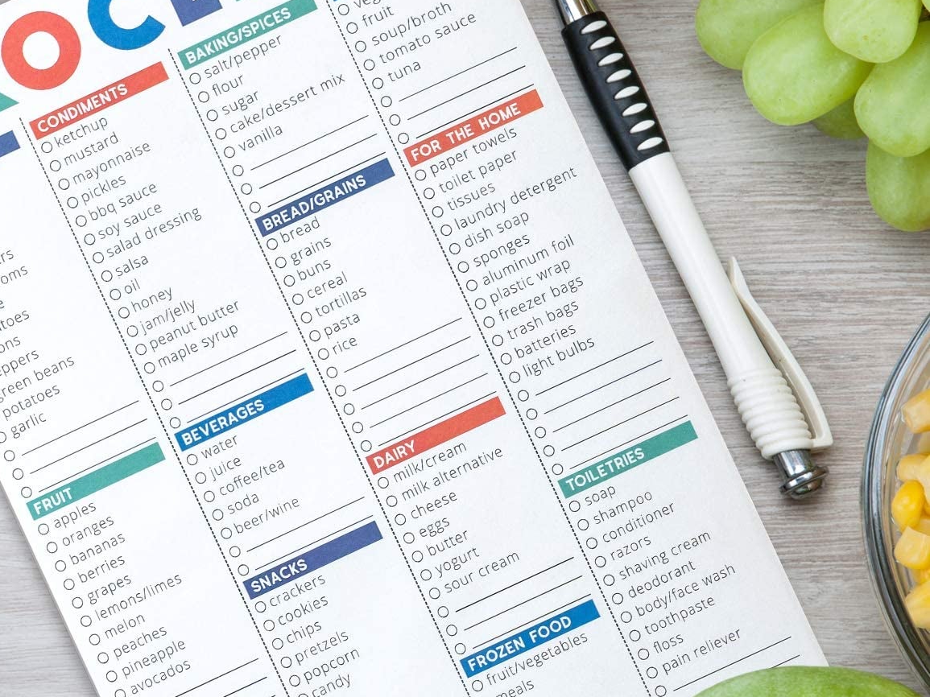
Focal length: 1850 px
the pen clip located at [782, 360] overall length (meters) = 0.047
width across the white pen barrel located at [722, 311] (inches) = 0.4
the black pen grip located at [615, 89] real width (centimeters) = 1.2
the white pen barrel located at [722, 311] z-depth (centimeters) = 41.1
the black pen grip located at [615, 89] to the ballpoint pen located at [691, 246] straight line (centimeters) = 3.9
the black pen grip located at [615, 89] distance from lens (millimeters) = 412
